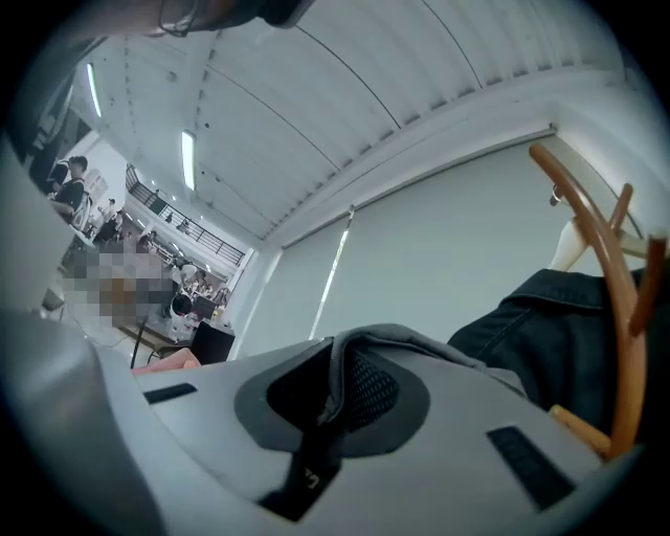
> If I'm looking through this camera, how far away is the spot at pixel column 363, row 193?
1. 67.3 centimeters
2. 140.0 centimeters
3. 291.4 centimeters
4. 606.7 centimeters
2
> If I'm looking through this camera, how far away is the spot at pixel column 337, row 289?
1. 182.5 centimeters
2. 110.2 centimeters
2
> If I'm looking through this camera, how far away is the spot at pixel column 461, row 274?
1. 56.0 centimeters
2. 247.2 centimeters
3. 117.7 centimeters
1
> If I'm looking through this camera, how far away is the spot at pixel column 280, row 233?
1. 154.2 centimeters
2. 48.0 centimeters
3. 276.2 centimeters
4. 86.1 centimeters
3
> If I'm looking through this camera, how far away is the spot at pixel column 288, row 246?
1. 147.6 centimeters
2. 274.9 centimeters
2
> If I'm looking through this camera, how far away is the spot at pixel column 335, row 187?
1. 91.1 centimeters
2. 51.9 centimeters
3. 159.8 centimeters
3
